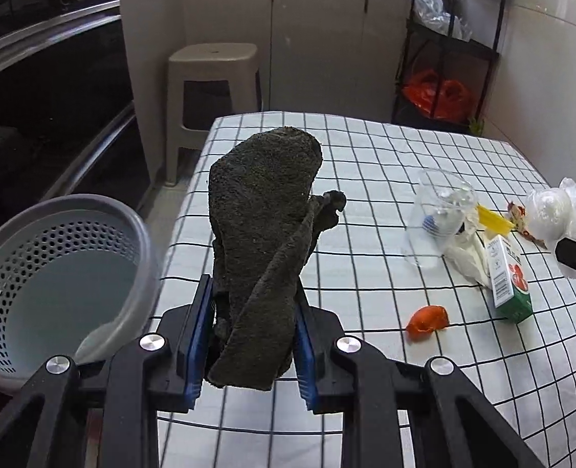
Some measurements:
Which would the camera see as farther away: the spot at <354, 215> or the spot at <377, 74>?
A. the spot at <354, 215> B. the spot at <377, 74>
B.
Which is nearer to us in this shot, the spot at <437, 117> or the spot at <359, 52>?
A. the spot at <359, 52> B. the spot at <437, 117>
B.
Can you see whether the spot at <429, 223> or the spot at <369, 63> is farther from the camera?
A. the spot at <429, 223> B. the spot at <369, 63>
B.
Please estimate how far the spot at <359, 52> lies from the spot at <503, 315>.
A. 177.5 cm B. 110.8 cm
B.
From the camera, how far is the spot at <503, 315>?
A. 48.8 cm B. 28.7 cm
B.
